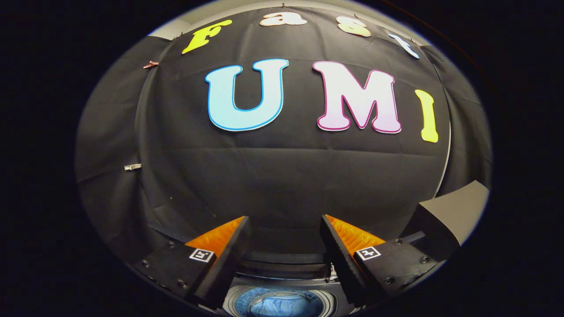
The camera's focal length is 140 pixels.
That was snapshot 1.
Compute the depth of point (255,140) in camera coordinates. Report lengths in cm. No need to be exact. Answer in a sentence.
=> The depth is 47 centimeters.
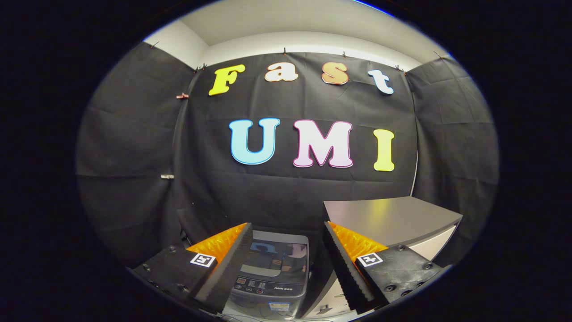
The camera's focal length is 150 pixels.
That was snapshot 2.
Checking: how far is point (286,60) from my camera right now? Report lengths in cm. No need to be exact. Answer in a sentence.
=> It's roughly 85 centimeters from the lens.
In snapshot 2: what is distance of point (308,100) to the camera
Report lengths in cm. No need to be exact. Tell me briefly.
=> About 84 centimeters from the camera.
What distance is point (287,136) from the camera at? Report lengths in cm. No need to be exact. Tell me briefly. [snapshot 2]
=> Somewhere near 85 centimeters.
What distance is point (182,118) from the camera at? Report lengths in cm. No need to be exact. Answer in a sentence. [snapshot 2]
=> It's about 87 centimeters away.
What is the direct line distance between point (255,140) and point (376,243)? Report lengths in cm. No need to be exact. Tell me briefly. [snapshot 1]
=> About 46 centimeters.
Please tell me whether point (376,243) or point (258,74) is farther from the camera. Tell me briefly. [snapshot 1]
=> Farther: point (258,74)
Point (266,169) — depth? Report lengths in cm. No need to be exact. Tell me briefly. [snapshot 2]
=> Estimated at 86 centimeters.
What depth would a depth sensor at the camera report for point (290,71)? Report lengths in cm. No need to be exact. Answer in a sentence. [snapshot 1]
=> I'd say 41 centimeters.
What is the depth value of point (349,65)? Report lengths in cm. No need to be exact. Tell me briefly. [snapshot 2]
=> 79 centimeters from the camera.
